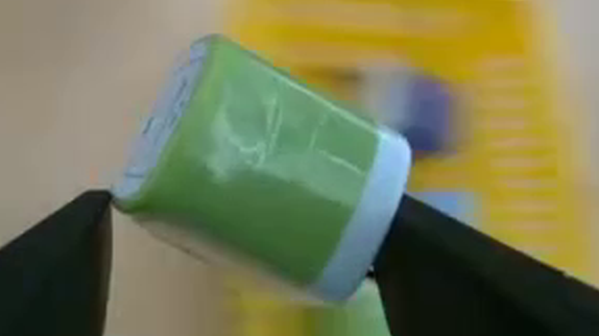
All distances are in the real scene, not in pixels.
1. How far is the spot at column 168, row 61 located from the spot at column 291, row 159?
About 14.6 cm
2. Tell me how far into the scene the spot at column 122, row 17 sits, measured from the camera.
About 22.0 cm
3. How far into the scene is the spot at column 291, row 159, counting from the camera?
About 9.0 cm
